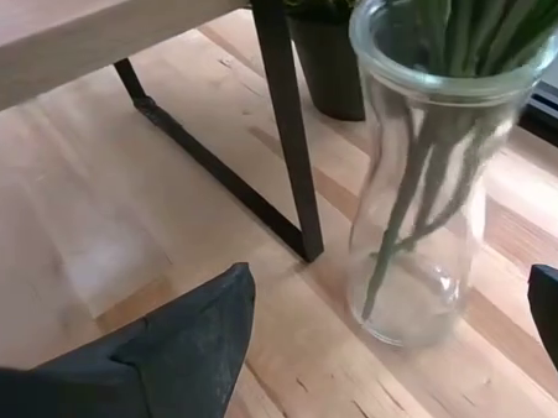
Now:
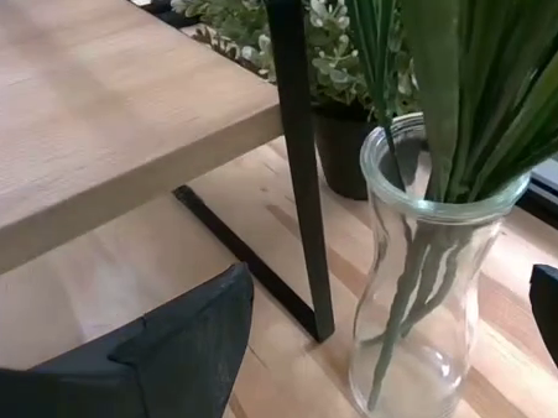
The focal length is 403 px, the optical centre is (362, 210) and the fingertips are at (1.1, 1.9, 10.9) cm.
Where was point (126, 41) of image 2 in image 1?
out of view
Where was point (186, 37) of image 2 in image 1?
out of view
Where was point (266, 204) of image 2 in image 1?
[248, 127]
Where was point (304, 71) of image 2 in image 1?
out of view
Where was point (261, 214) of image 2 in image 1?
[243, 137]
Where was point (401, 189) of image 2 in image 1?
[402, 63]
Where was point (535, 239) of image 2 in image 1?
[535, 158]
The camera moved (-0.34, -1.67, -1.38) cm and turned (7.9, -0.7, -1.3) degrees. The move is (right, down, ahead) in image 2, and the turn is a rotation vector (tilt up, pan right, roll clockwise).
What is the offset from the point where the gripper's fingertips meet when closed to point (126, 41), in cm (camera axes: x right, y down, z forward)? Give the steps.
Match in image 1: out of view, so can't triangulate
Estimated depth: about 15.9 cm
Right of the camera: about -9.4 cm
Down from the camera: about -6.8 cm
From the fingertips = (right, down, depth) - fingertips = (-9.4, -6.8, 15.9) - (1.1, 1.9, 10.9) = (-10.5, -8.7, 5.0) cm
Between the fingers? no
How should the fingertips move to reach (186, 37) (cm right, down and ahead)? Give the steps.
Match in image 1: out of view, so can't triangulate
Estimated depth: about 16.1 cm
Right of the camera = (x - centre x) * depth / focal length = (186 - 362) * 16.1 / 403 = -7.0 cm
Down from the camera = (y - centre y) * depth / focal length = (37 - 210) * 16.1 / 403 = -6.9 cm
From the fingertips = (right, down, depth) - fingertips = (-7.0, -6.9, 16.1) - (1.1, 1.9, 10.9) = (-8.1, -8.8, 5.2) cm
Between the fingers? no
